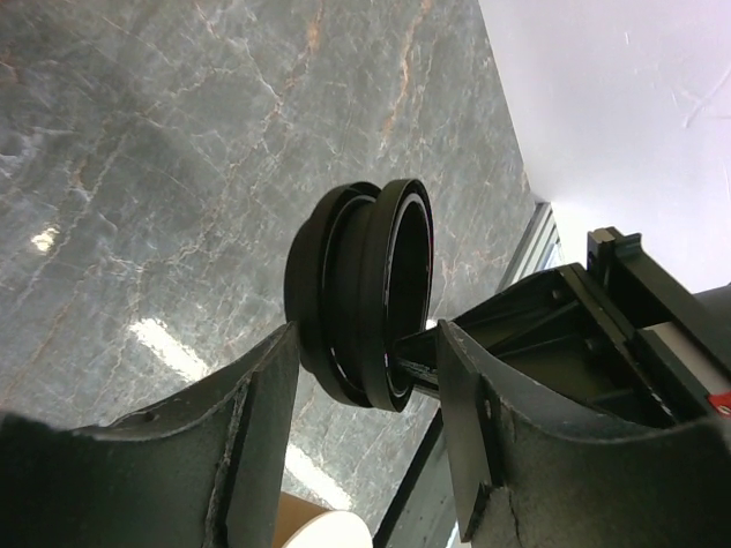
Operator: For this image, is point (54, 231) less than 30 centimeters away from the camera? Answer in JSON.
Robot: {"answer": true}
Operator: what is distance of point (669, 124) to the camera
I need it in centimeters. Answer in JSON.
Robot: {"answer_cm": 53.2}
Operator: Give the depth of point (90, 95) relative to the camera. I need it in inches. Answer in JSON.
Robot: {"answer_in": 8.8}
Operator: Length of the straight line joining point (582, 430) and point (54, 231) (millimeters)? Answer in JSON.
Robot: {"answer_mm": 238}
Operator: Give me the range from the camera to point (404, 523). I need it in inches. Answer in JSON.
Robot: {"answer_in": 17.8}
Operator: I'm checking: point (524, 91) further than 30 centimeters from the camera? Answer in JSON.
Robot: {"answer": true}
